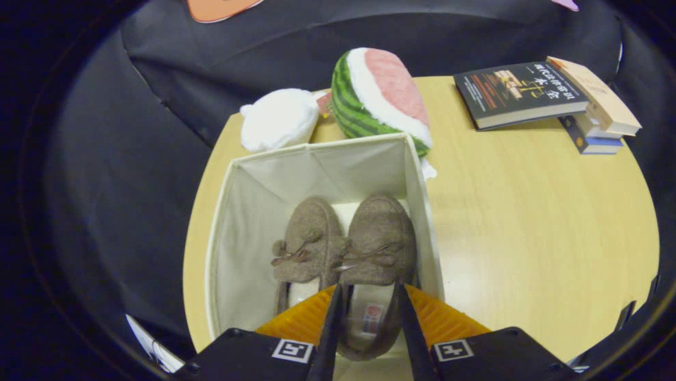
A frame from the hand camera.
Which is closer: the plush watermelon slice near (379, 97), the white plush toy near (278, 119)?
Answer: That's the plush watermelon slice.
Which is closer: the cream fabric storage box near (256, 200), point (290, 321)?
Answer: That's point (290, 321).
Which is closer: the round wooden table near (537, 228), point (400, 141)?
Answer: That's point (400, 141).
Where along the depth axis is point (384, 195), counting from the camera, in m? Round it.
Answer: It's about 0.29 m away.
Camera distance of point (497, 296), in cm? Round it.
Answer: Roughly 21 cm from the viewpoint.
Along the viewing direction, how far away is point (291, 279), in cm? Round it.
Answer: It's roughly 25 cm from the lens.
